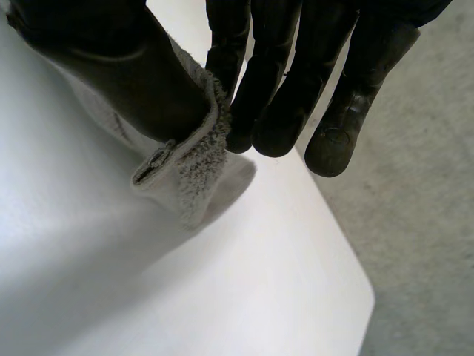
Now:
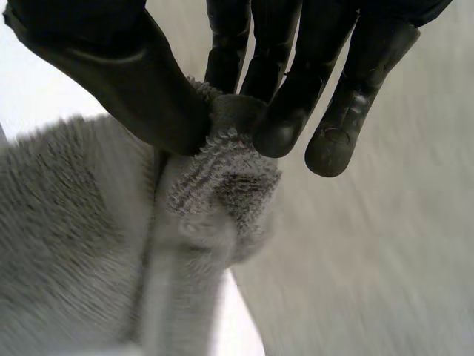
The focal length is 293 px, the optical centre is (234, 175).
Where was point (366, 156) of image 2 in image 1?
[467, 103]
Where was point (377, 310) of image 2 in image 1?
out of view
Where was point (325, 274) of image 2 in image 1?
[428, 219]
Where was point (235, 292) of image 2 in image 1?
[341, 237]
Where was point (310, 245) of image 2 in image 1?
[411, 194]
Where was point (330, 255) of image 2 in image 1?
[432, 202]
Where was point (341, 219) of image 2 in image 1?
[442, 167]
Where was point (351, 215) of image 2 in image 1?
[453, 162]
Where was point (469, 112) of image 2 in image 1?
out of view
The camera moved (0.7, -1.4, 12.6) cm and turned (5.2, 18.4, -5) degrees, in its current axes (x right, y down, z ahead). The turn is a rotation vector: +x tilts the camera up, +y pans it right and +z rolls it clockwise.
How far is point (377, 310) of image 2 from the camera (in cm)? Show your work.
Match in image 1: out of view, so can't triangulate
Depth: about 54.8 cm
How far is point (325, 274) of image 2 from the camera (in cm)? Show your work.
Match in image 1: (428, 219)
Lens distortion: small
Corrected for the turn = (428, 219) rotated by (-5.2, -18.4, 5) degrees = (310, 250)
Disparity in y = 250 - 274 = -24 px
Pixels from centre = 250 - 175 = 75 px
Depth = (focal length * move down - pixels from centre * move ahead) / disparity = (293 * (-1.4) - 75 * 12.6) / (-24) = (-410.2 - 945) / (-24) = -1355.2 / (-24) = 56.5 cm
